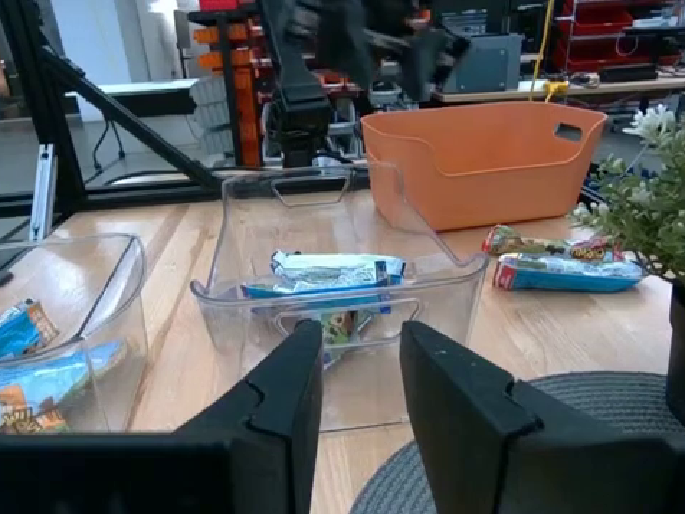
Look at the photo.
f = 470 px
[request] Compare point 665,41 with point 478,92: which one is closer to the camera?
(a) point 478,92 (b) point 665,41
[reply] a
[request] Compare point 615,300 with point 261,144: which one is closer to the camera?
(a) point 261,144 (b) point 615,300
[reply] b
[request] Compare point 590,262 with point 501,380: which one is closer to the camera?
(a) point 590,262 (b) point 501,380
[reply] b
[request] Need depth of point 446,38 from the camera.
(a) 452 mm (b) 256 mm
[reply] a
